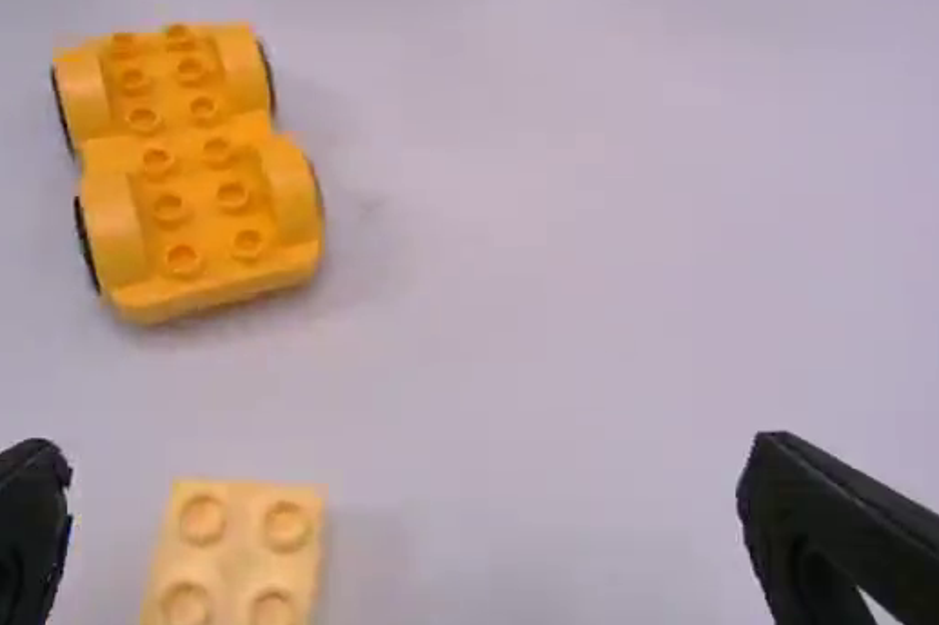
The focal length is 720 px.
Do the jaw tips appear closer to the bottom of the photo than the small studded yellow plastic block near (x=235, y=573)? No
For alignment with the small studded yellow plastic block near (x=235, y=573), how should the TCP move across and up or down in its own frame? Left: 1.3 inches and down: 1.9 inches
